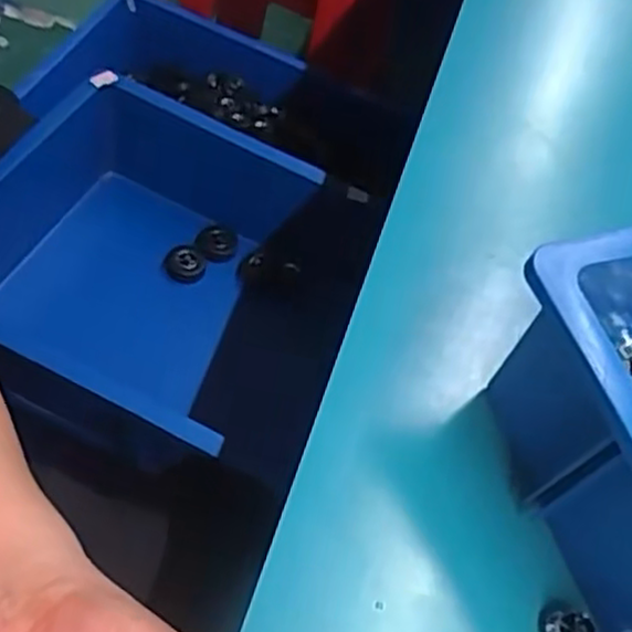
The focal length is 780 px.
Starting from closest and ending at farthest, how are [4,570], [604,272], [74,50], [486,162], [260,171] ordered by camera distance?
[4,570], [604,272], [486,162], [260,171], [74,50]

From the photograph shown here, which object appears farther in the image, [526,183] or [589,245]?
[526,183]

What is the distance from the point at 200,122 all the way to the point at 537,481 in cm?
51.9

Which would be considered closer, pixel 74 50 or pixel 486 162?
pixel 486 162

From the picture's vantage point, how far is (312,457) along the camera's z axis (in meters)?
0.419

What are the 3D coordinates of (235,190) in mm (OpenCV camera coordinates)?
(-82, -125, 801)

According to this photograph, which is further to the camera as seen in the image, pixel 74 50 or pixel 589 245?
pixel 74 50

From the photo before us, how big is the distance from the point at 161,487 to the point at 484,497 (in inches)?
11.24

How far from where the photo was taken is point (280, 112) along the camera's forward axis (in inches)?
51.44

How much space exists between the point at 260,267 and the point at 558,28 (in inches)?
13.16

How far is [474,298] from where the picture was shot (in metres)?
0.504

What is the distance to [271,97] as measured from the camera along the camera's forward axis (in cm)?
134.4

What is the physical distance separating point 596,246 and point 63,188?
61.6 centimetres

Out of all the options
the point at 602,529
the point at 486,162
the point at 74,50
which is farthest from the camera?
the point at 74,50

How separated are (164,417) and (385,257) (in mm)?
194

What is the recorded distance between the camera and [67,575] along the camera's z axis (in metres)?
0.301

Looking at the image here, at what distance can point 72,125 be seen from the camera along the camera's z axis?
811mm

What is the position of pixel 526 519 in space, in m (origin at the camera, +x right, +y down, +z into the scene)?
(0.112, 0.109, 0.419)

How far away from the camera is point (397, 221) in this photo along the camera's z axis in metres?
0.493

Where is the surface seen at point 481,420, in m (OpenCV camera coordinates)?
(0.093, 0.060, 0.450)

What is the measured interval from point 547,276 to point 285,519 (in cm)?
17.4

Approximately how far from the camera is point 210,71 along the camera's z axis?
1388 millimetres

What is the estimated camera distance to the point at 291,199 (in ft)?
2.542
